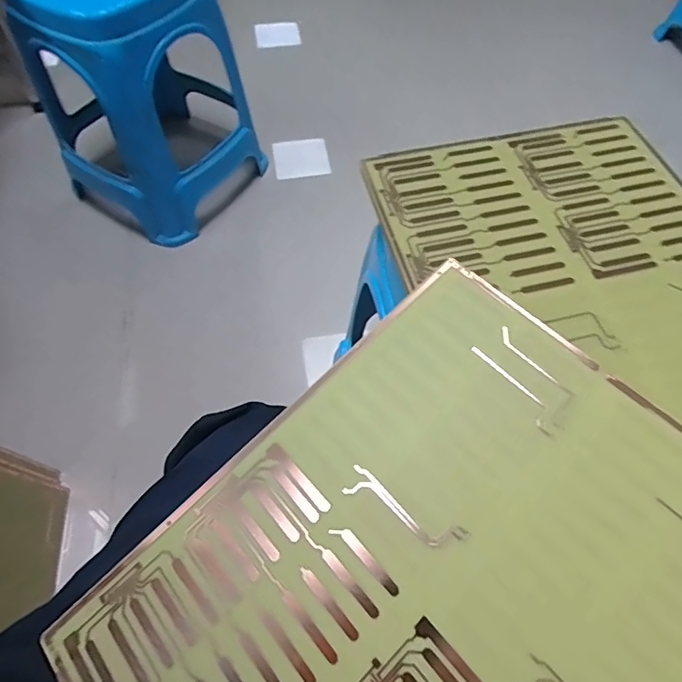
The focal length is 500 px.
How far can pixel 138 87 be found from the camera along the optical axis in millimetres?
865

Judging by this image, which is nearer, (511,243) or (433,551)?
(433,551)

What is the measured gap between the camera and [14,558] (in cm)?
73.5

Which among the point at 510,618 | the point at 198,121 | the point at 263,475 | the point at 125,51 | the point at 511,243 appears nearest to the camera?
the point at 510,618

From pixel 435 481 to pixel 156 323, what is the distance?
1.381 meters

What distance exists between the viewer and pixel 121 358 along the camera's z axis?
1.579m

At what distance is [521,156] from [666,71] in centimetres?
145.8

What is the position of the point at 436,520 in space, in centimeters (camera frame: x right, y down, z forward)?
(6.9, 12.8, 37.3)

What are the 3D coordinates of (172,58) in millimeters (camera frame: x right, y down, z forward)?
(-375, -629, 1077)

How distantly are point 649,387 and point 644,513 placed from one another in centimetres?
11.0

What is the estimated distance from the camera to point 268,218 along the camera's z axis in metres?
1.377

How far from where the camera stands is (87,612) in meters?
0.374

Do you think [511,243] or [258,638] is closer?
[258,638]

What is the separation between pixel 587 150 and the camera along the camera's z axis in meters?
0.559

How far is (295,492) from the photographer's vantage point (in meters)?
0.389

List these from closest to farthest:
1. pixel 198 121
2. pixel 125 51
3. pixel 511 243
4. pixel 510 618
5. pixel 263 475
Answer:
pixel 510 618 < pixel 263 475 < pixel 511 243 < pixel 125 51 < pixel 198 121

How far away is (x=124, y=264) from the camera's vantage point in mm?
1350

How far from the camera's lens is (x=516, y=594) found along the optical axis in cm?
34.6

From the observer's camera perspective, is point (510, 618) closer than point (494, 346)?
Yes

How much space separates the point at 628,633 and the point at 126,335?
1.489 m

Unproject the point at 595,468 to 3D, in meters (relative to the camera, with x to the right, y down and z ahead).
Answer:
(0.182, 0.090, 0.367)

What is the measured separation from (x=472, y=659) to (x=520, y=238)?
35.8cm

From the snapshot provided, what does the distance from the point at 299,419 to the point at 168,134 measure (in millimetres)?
983
